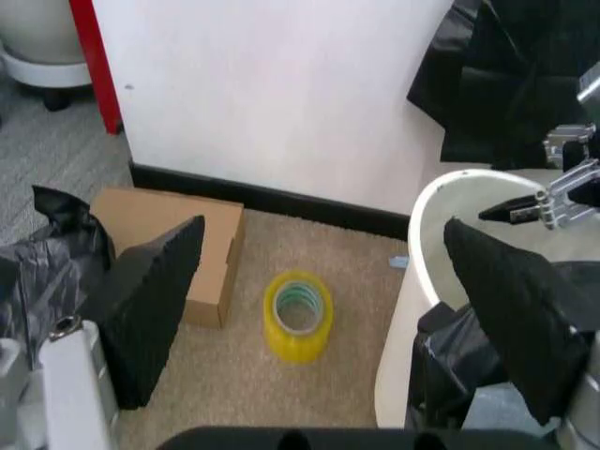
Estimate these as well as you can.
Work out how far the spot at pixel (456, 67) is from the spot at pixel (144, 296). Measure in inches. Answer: 19.7 in.
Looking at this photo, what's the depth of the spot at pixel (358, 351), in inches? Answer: 21.3 in.
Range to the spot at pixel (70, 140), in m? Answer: 0.818 m.
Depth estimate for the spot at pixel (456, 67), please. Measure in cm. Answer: 45.3 cm.
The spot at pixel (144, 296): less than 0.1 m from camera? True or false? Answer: True.
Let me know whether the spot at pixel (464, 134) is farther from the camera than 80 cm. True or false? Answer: False.
